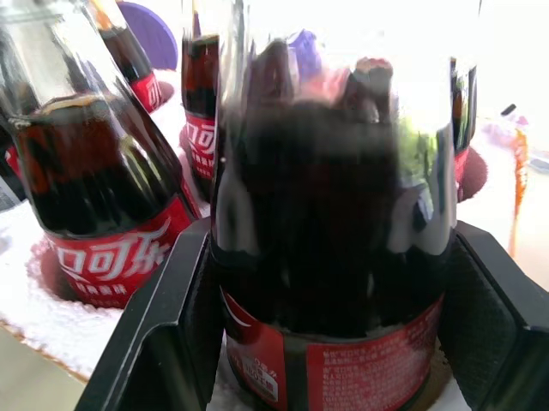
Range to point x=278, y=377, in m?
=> The camera is 0.067 metres from point x=278, y=377.
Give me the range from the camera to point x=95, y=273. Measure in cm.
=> It's 10.9 centimetres away.
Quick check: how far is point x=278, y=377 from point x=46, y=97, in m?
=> Around 0.097 metres, point to point.
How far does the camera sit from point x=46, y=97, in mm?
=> Estimated at 95 millimetres.
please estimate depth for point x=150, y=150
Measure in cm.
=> Maybe 11.4 centimetres.
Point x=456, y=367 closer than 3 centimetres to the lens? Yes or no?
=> No
